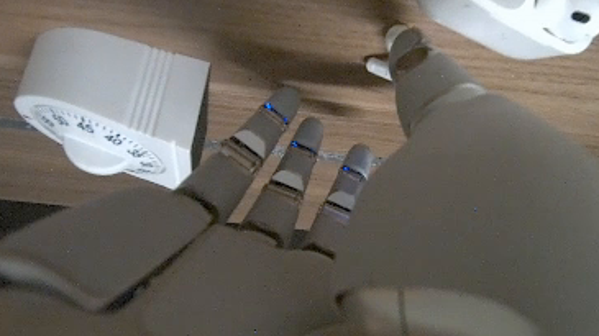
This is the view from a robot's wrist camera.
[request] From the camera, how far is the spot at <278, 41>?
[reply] approximately 17.0 cm
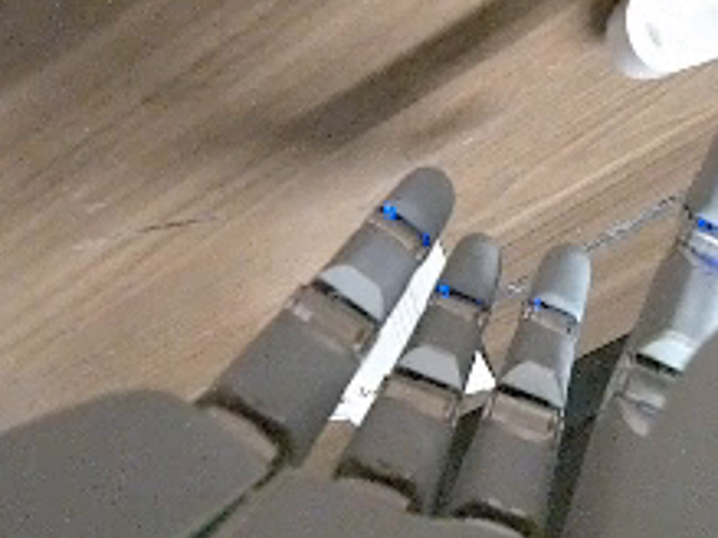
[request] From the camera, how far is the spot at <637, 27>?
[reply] approximately 16.7 cm
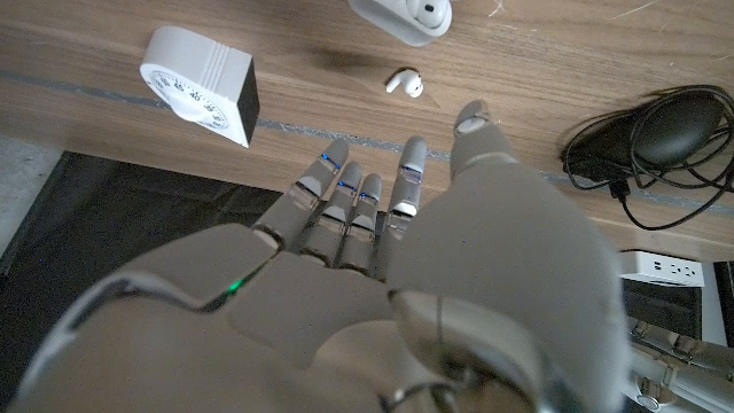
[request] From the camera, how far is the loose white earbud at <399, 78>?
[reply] approximately 20.6 cm
